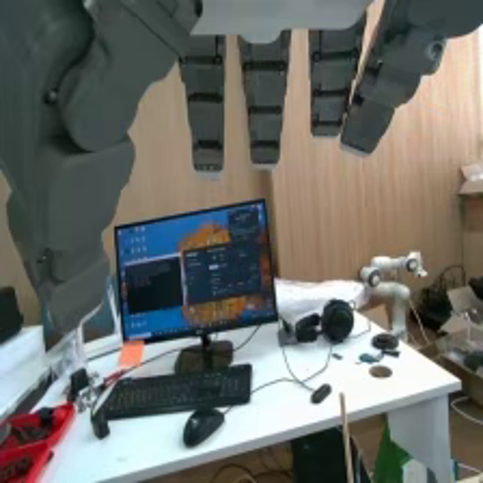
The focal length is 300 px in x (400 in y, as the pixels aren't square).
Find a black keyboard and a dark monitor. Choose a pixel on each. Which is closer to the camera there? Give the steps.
Black keyboard: pixel (231, 387), depth ≈ 84.4 cm
Dark monitor: pixel (205, 272), depth ≈ 103.6 cm
Comparison: 84.4 < 103.6
Closer to the camera: black keyboard
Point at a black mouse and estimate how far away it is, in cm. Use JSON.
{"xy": [201, 423], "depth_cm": 69.5}
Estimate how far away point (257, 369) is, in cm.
94.1
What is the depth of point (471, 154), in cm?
290.0
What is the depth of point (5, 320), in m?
1.086
